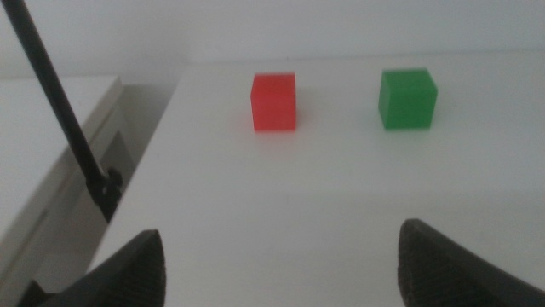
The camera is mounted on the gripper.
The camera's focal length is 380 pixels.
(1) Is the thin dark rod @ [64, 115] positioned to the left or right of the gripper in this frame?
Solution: left
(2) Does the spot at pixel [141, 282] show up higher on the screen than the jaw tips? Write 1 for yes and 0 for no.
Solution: 0
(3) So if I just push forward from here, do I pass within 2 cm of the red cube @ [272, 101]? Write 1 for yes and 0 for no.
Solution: 0
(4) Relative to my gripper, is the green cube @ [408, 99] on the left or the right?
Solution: right
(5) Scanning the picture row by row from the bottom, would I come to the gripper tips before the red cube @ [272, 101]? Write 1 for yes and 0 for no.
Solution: 1
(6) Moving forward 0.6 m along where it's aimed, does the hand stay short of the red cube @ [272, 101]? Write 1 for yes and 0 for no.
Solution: 0
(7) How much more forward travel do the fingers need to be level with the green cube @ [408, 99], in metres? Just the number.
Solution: 0.310
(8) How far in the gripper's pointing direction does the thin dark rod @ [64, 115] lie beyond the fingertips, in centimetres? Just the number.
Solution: 31.0
